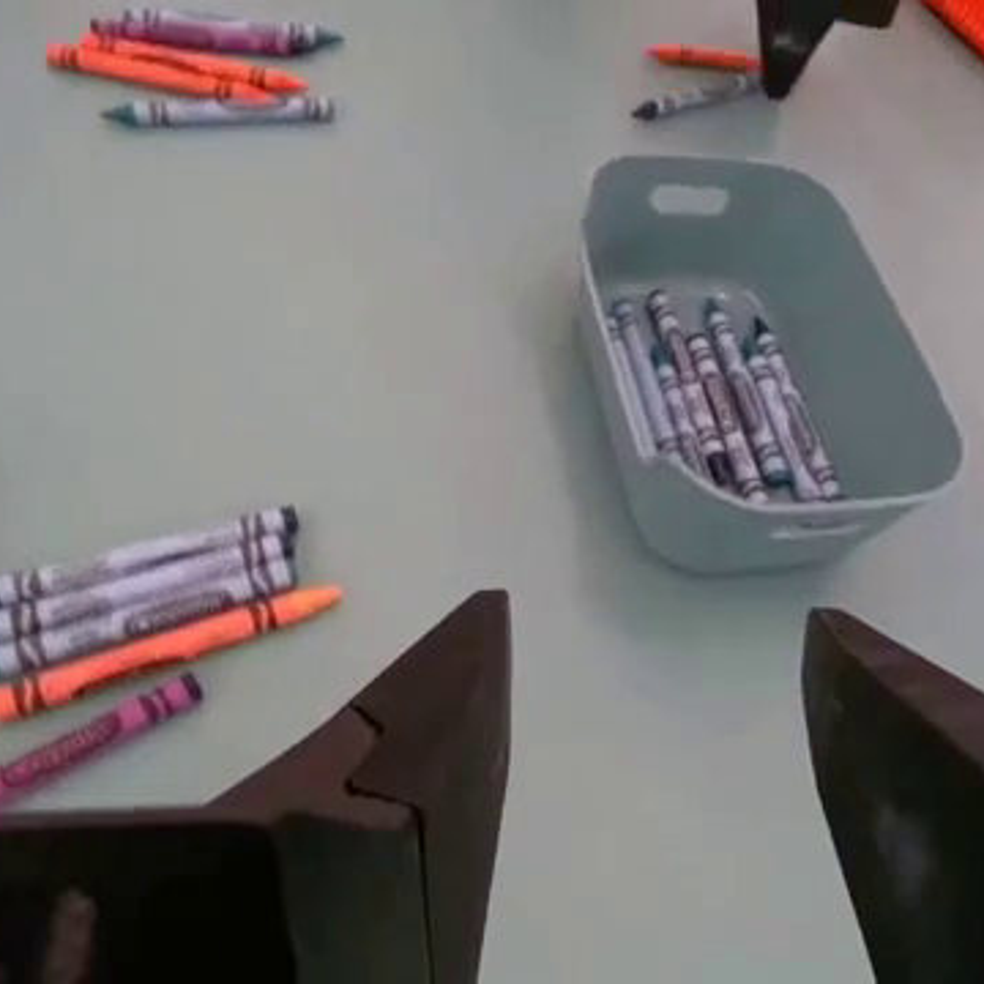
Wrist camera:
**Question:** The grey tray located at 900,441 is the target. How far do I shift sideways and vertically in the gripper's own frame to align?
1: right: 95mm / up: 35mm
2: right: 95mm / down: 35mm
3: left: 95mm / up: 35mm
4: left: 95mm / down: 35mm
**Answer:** 2

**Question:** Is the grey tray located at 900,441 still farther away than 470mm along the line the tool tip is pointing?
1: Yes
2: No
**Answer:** 2

